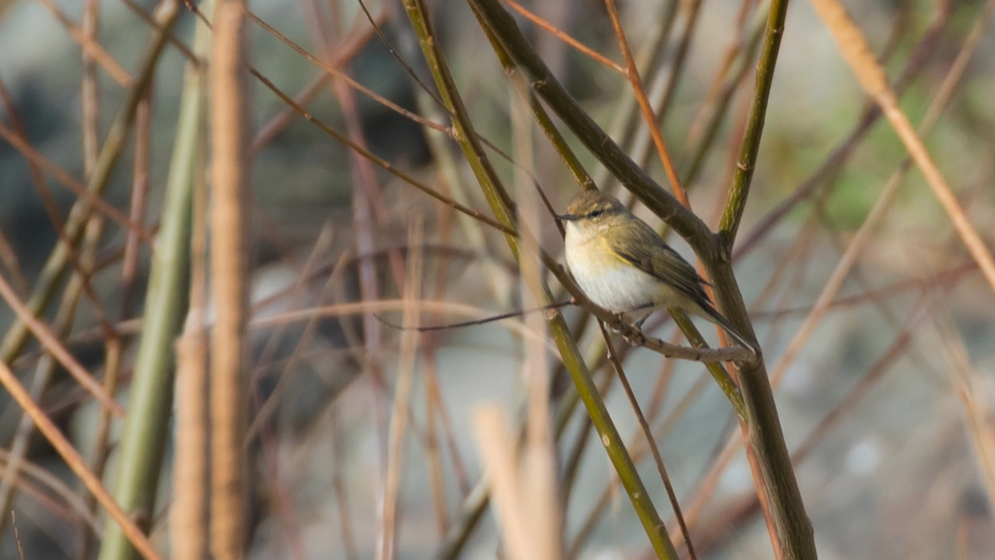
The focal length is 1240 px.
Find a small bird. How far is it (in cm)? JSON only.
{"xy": [631, 264], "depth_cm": 51.7}
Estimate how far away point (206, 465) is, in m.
0.243
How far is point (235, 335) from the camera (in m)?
0.240
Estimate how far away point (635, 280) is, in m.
0.512
